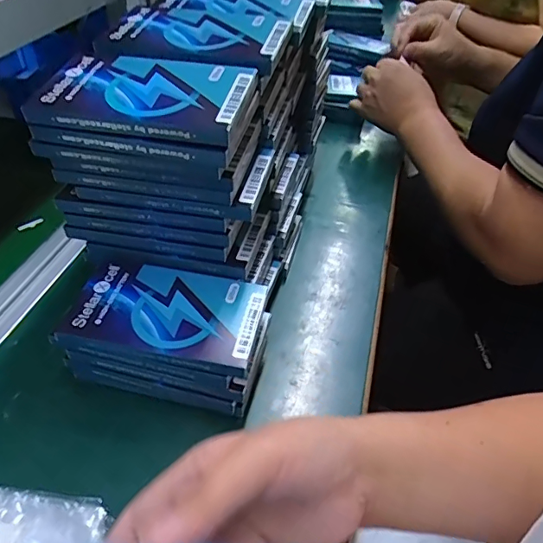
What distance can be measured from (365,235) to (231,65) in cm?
25.3

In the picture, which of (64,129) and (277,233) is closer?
(64,129)

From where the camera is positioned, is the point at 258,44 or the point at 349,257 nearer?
the point at 258,44

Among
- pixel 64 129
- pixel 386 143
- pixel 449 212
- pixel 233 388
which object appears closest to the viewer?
pixel 64 129

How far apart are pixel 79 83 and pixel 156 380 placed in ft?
0.676

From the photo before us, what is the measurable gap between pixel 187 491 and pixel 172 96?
0.745ft

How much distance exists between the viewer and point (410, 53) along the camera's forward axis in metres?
0.650

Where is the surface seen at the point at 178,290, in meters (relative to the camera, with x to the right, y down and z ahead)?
(-0.069, 0.014, 0.358)

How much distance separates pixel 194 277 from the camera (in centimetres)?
37.0

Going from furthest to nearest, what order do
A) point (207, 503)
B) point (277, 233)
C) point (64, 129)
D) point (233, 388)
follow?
point (277, 233), point (233, 388), point (64, 129), point (207, 503)

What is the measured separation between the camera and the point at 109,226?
369mm

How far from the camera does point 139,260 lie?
1.262 feet

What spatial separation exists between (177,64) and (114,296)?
168mm

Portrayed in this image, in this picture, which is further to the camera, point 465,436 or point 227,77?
point 227,77

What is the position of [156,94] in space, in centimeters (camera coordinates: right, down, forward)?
(-7.2, -11.1, 30.3)

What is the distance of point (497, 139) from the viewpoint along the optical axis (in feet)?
1.544

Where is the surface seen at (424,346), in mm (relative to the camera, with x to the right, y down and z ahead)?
(207, 101, 651)

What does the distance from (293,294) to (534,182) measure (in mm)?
229

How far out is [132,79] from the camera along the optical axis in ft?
1.043

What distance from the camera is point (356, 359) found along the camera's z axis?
40.1 centimetres

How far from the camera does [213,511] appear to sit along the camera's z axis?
0.200m

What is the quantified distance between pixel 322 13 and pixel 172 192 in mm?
245

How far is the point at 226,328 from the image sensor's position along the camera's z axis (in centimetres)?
33.5
